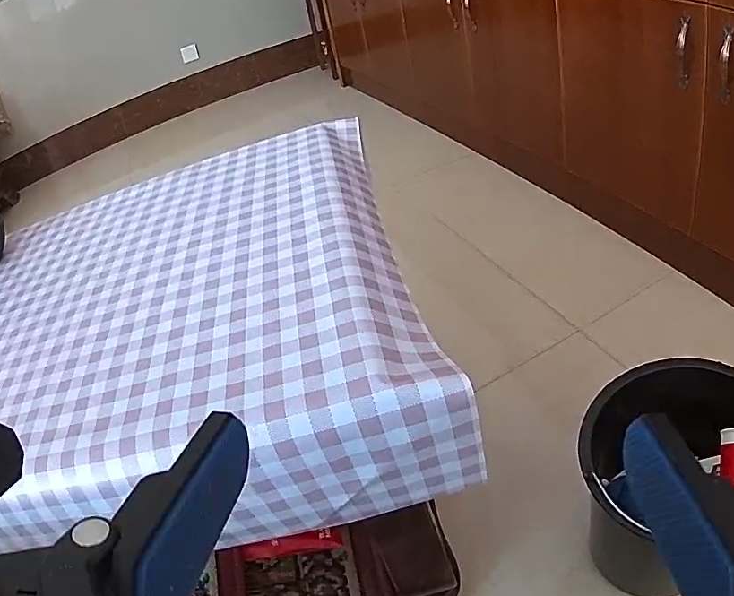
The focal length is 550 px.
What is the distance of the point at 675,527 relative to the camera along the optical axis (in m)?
0.085

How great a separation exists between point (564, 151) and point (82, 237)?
1.016 meters

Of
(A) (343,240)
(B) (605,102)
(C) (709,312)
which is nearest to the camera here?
(A) (343,240)

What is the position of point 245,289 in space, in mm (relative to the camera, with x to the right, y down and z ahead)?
(-107, -7, 474)

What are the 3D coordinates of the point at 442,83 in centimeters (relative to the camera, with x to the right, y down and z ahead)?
(21.9, -65.0, 157.3)

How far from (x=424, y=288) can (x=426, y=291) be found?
0.011 m

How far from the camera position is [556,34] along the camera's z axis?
1011 millimetres

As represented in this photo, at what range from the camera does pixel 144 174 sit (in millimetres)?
2144

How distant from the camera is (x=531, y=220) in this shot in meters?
1.255

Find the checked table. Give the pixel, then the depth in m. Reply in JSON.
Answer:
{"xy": [142, 333], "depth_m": 0.463}

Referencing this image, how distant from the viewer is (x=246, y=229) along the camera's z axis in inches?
22.07

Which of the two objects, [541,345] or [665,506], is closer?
[665,506]

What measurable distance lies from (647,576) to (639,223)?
765 mm

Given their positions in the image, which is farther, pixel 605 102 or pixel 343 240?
pixel 605 102

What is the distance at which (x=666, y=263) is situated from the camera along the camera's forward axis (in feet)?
3.354

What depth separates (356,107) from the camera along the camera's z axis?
2.153m

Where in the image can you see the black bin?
(617, 539)

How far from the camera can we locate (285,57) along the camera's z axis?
2.752 meters

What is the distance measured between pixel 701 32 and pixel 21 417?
1.018 m
